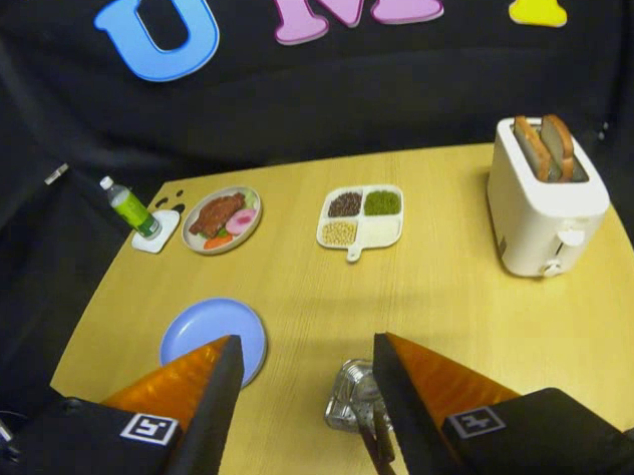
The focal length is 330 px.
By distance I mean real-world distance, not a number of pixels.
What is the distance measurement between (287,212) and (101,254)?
85.3cm

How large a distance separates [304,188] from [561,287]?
583mm

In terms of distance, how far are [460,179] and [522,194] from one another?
0.908 ft

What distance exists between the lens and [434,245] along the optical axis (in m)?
0.529

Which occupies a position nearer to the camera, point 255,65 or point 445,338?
point 445,338

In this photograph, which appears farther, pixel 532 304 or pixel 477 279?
pixel 477 279

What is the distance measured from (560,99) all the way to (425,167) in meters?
0.435

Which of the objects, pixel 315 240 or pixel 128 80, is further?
pixel 128 80

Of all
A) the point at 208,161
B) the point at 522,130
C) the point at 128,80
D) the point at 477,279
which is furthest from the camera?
the point at 208,161

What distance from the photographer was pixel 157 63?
64.9 centimetres

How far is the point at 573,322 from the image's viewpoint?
348 millimetres

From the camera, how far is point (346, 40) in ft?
1.873

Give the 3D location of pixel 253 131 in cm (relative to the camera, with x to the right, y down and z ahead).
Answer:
(-16.9, -32.1, 82.1)

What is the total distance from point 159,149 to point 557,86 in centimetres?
114.8

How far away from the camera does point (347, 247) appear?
1.880 feet

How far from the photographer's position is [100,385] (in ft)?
1.653

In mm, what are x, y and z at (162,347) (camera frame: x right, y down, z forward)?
(-272, 230, 510)

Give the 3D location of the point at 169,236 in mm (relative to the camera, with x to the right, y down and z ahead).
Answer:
(-372, 3, 771)

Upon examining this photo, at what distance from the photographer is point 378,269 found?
0.535 meters

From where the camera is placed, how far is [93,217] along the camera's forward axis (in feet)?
3.420

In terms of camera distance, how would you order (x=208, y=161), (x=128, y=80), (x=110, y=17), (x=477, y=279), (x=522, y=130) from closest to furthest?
(x=522, y=130)
(x=477, y=279)
(x=110, y=17)
(x=128, y=80)
(x=208, y=161)

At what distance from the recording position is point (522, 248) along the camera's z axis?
0.380 metres

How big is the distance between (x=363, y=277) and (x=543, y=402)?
0.467 m
